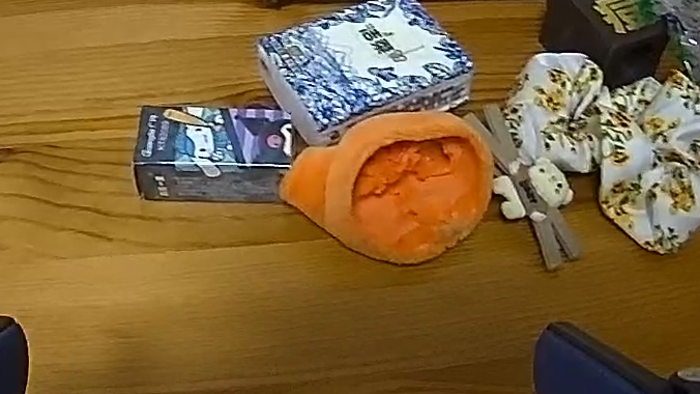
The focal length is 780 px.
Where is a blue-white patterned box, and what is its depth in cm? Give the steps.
Position in the image: (363, 63)
Edge pixels: (272, 94), (457, 41)
Span in pixels = √((457 − 272)² + (94 − 41)²) = 192 px
Physical span ≈ 6.7 cm
Depth = focal length × physical span ÷ span in pixels = 780 × 6.7 ÷ 192 = 27.2 cm
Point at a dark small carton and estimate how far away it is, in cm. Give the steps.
Position in the image: (209, 152)
Edge pixels: (134, 153), (294, 153)
Span in pixels = 294 − 134 = 160 px
Physical span ≈ 4.9 cm
Depth = focal length × physical span ÷ span in pixels = 780 × 4.9 ÷ 160 = 23.9 cm
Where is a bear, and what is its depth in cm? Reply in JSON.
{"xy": [537, 195], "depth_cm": 23.4}
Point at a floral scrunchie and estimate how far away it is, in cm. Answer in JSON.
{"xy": [636, 139], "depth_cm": 23.2}
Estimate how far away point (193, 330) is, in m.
0.22
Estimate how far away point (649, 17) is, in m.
0.26
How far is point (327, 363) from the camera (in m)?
0.21
